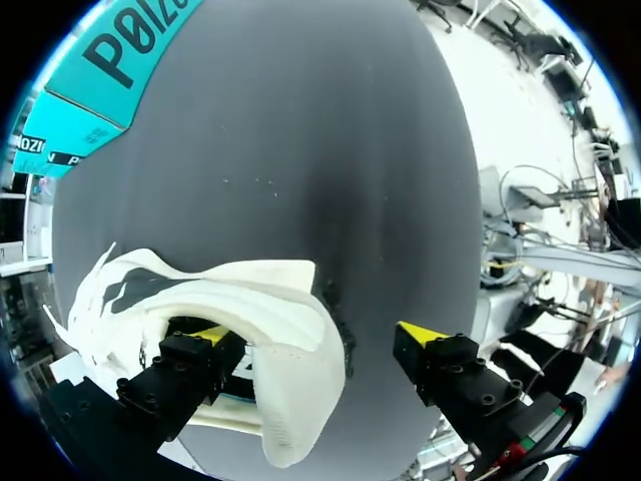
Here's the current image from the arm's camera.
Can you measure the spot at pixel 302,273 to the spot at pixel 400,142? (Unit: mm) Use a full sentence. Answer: A string stretched from the spot at pixel 302,273 to the spot at pixel 400,142 would measure 135 millimetres.
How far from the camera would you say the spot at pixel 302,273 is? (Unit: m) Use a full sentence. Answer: The distance between the lens and the spot at pixel 302,273 is 0.153 metres.
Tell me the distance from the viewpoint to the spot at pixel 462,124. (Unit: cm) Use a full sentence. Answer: The spot at pixel 462,124 has a depth from the camera of 15.7 centimetres.
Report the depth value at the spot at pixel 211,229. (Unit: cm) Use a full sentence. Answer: The spot at pixel 211,229 has a depth from the camera of 15.5 centimetres.
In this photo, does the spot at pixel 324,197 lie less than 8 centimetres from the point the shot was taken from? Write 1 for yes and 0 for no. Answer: 0
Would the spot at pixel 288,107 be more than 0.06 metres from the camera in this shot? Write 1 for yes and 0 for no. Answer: 1
